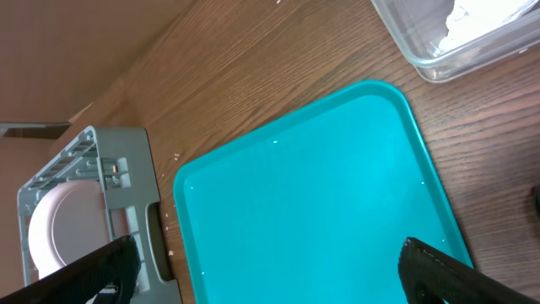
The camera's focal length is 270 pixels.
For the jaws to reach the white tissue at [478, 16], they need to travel seven inches to the right, three inches up and eight inches forward.
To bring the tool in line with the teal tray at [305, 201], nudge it right.
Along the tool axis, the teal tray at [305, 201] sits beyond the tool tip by nine inches.
